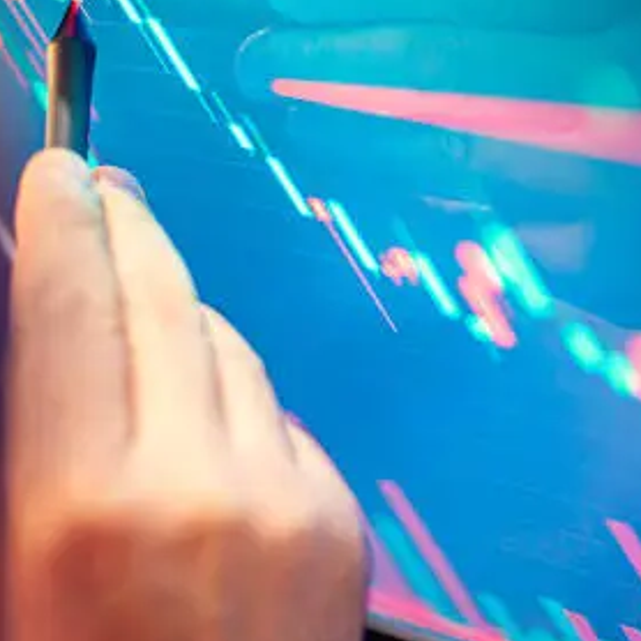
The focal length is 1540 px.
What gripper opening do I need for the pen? It's about 0.010 m across.
